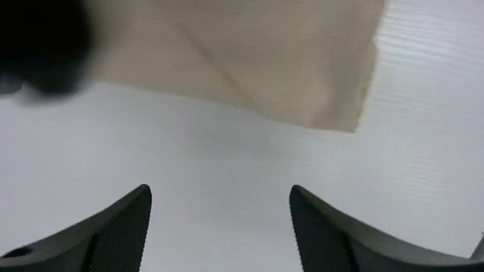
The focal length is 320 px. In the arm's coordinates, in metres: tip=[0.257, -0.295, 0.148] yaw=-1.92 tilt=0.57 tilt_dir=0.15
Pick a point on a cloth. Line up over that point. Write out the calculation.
Cloth: pixel (284, 48)
Spot straight below the gripper: (266, 119)
Gap right in the image: about 0.014 m
Gap up in the image: about 0.058 m
Image right, in the arm's axes = (cos(yaw), sin(yaw)) = (cos(-1.92), sin(-1.92)) = (-0.342, -0.940)
Image up, in the arm's axes = (-sin(yaw), cos(yaw)) = (0.940, -0.342)
Move = gap right * image right + gap up * image up = 0.014 * (-0.342, -0.940) + 0.058 * (0.940, -0.342) = (0.050, -0.033) m
Target = tip + move = (0.257, -0.295) + (0.050, -0.033) = (0.307, -0.328) m
Length of the move = sqrt(0.050^2 + (-0.033)^2) = 0.060 m
Lined up before the move (within 0.02 m)? 0.060 >= 0.02, so no
